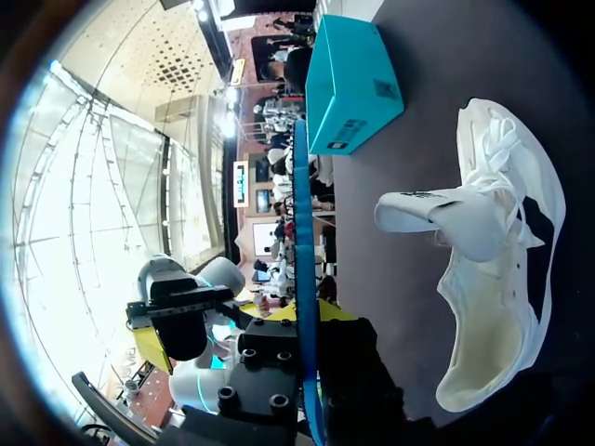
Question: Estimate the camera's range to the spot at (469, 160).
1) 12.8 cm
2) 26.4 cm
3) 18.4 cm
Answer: 1) 12.8 cm

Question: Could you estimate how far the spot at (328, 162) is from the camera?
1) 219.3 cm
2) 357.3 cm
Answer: 1) 219.3 cm

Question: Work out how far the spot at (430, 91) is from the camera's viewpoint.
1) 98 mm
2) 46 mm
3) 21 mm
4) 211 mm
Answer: 4) 211 mm

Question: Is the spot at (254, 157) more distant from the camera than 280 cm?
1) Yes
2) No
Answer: 1) Yes

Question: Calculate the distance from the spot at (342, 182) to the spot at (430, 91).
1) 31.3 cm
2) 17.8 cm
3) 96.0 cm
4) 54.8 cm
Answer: 4) 54.8 cm

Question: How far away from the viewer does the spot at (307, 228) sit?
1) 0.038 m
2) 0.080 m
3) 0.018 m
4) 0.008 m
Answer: 2) 0.080 m

